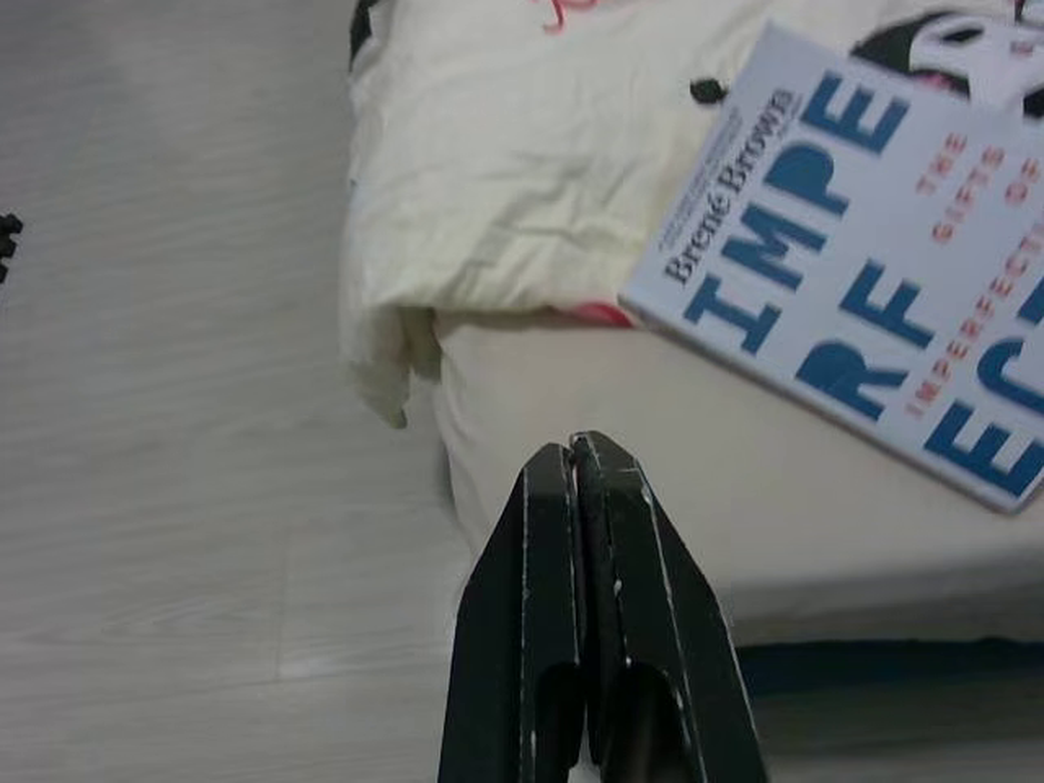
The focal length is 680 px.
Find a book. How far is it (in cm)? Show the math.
Location: (845, 248)
Edges: (818, 410), (981, 108)
Apparent span = sqrt((981 - 818)^2 + (410 - 108)^2) = 343 px
Physical span ≈ 14.1 cm
Distance = focal length * physical span / apparent span = 680 * 14.1 / 343 = 28.0 cm
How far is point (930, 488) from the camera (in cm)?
29.7
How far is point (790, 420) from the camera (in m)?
0.319
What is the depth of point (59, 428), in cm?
89.8
